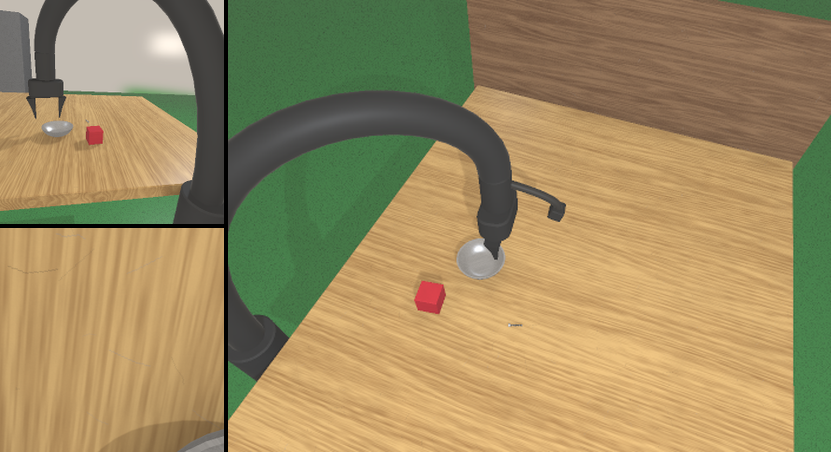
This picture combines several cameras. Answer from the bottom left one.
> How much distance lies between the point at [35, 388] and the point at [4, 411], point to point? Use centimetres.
1.9 cm
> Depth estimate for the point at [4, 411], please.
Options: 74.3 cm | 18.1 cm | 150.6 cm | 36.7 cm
18.1 cm
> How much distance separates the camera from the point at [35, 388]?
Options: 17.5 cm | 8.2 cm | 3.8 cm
17.5 cm
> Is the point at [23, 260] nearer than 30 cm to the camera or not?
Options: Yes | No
Yes
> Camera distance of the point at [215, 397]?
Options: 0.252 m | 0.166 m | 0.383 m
0.166 m
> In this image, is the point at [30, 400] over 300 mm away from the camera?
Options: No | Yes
No
